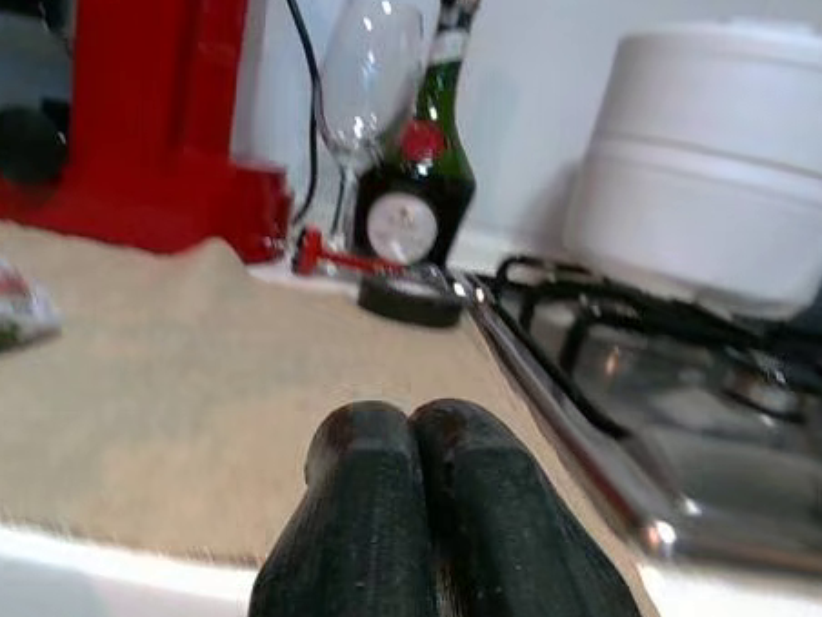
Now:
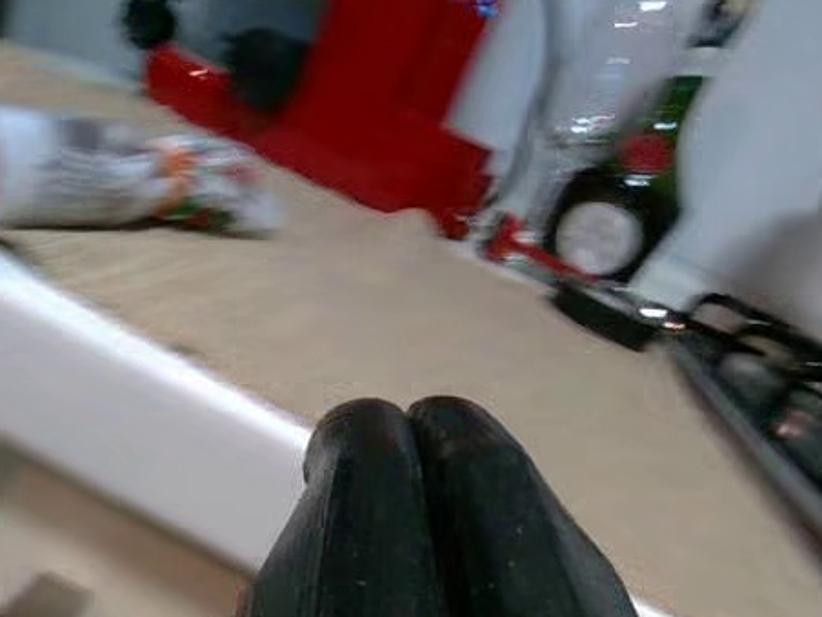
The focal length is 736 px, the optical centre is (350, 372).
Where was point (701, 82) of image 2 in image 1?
[458, 64]
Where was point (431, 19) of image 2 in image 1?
[180, 61]
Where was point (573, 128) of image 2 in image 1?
[353, 130]
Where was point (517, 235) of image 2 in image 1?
[324, 245]
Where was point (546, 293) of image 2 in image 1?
[355, 297]
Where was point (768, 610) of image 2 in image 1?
hidden
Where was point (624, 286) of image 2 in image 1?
[441, 264]
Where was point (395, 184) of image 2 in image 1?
[188, 227]
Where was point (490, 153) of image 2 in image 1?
[283, 172]
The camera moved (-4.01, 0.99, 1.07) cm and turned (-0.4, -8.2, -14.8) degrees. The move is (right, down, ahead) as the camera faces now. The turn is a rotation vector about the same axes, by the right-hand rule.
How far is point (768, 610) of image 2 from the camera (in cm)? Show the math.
In image 1: hidden, so can't triangulate
Depth by eye ≈ 18.5 cm
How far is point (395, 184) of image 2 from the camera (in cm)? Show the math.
In image 1: (188, 227)
Lens distortion: small
Corrected for the turn = (188, 227) rotated by (0.4, 8.2, 14.8) degrees = (337, 202)
Disparity in x = 337 − 395 = -58 px
Pixels from centre = 337 − 350 = -13 px
Depth = (focal length × move right − pixels from centre × move ahead) ÷ disparity = (736 × (-4.01) − (-13) × 1.07) ÷ (-58) = (-2951.36 − (-13.91)) ÷ (-58) = -2937.45 ÷ (-58) = 50.6 cm
